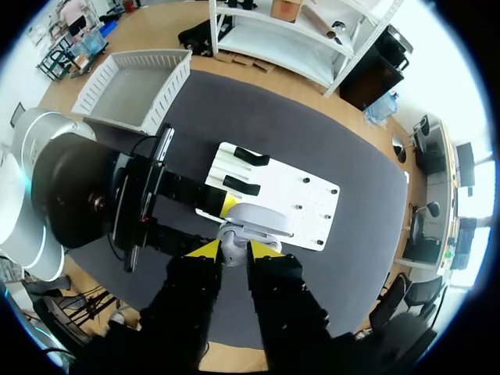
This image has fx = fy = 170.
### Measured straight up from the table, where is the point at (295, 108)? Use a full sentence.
The point at (295, 108) is 0.0 cm above the table.

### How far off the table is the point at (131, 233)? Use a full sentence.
Measured up from the table, the point at (131, 233) is at 21.7 cm.

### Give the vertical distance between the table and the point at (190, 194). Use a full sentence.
Measured up from the table, the point at (190, 194) is at 20.6 cm.

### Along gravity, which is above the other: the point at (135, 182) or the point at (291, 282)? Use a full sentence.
The one that's higher is the point at (291, 282).

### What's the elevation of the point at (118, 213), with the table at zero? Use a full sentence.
Measured up from the table, the point at (118, 213) is at 22.0 cm.

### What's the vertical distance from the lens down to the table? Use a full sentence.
The camera is 32.6 cm above the table.

